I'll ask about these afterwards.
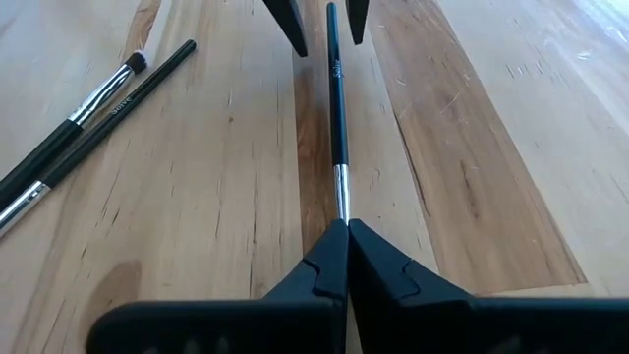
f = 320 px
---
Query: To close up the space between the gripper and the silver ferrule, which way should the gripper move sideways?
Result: Left
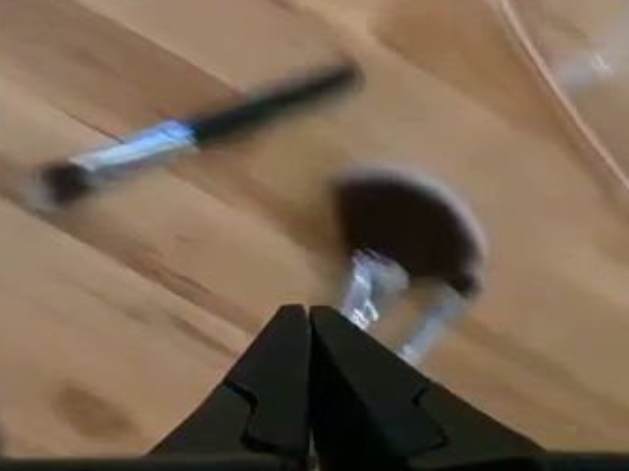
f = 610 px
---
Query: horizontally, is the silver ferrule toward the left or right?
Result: Left
